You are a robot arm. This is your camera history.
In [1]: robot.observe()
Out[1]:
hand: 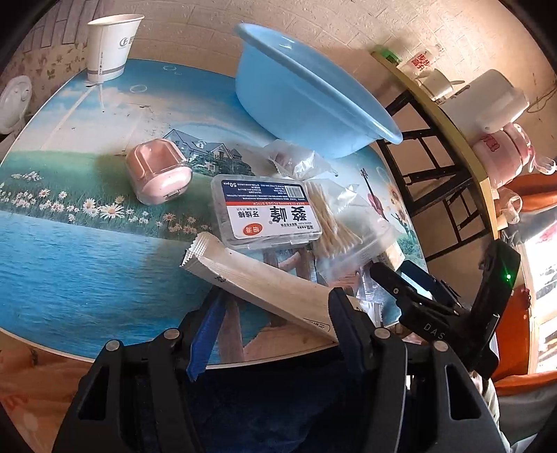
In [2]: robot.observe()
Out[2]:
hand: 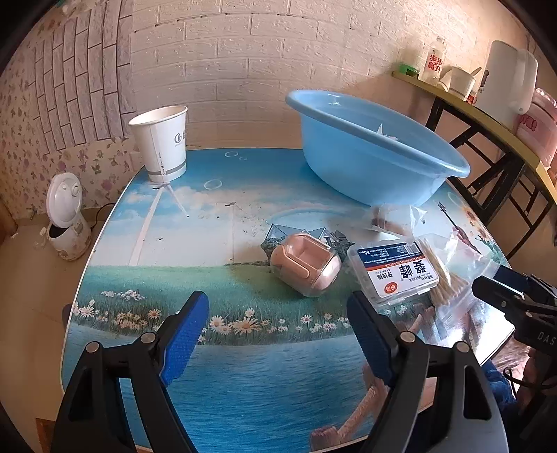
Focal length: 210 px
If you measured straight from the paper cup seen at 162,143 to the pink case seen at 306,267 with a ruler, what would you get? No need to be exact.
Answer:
Around 0.20 m, point to point.
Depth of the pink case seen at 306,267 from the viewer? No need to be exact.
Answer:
Roughly 0.14 m from the viewpoint.
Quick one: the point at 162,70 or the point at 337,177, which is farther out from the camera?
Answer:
The farther one is the point at 162,70.
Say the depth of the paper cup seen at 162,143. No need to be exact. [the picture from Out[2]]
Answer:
The paper cup seen at 162,143 sits about 0.20 m away.
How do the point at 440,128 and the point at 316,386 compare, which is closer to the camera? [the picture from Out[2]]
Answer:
The closer one is the point at 316,386.
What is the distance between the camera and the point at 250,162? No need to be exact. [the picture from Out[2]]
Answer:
0.28 m, roughly.
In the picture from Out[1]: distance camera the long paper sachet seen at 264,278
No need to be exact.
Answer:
The camera is 0.12 m from the long paper sachet seen at 264,278.
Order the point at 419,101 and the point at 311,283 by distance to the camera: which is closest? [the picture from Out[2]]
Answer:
The point at 311,283 is nearer the lens.
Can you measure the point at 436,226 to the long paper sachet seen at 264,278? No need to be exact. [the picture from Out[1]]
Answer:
~1.47 m
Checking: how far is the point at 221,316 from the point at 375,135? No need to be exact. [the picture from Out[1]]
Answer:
Looks like 0.22 m.
